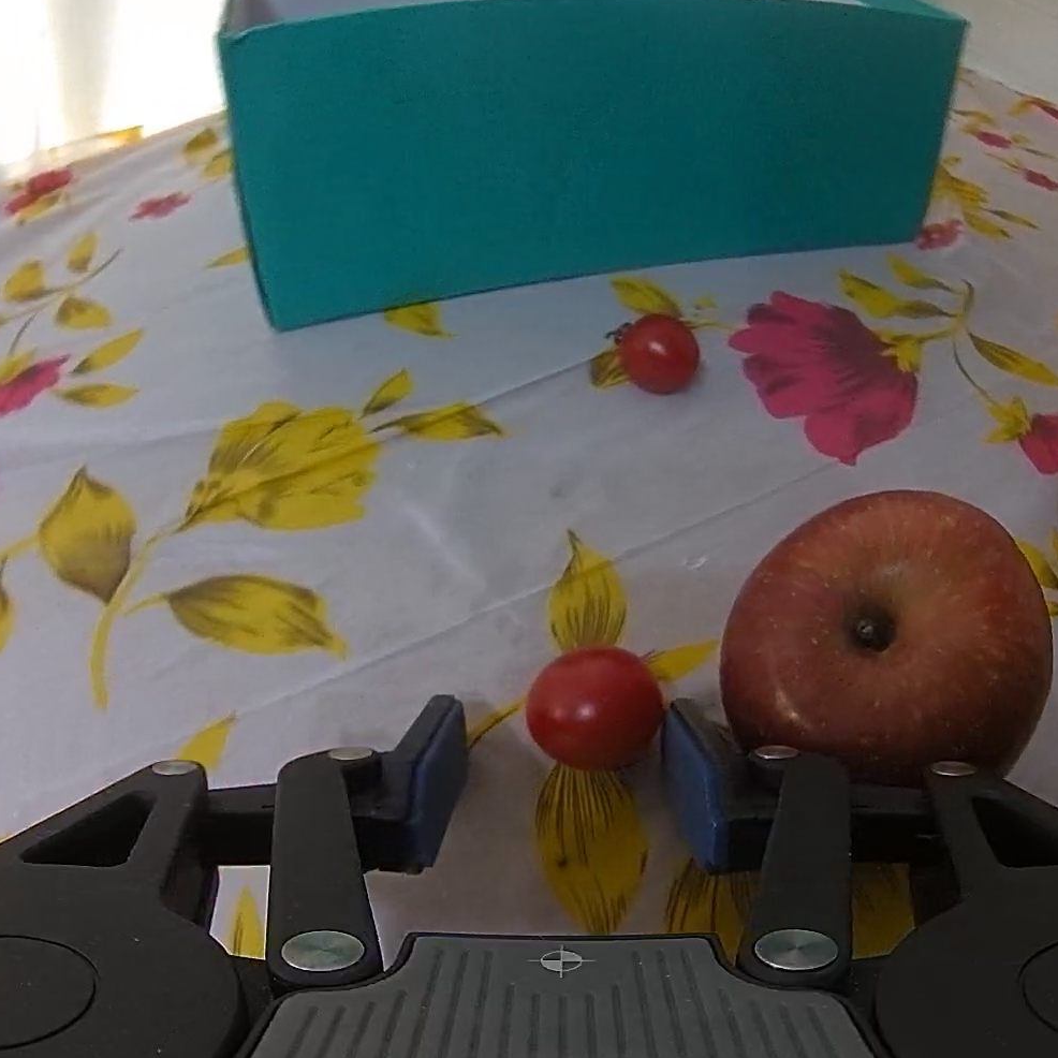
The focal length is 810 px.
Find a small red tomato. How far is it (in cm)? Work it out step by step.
Location: (594, 708)
Opposite edges: (593, 648), (593, 768)
Apparent size = 768 − 648 = 120 px
Real size ≈ 2.3 cm
Distance from the camera = focal length × real size / apparent size = 810 × 2.3 / 120 = 15.5 cm
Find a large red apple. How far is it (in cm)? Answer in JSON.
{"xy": [886, 641], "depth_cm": 13.0}
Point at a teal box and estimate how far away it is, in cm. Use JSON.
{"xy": [504, 108], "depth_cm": 23.0}
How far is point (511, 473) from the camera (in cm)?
22.0
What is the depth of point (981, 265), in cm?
31.1
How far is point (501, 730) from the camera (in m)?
0.169
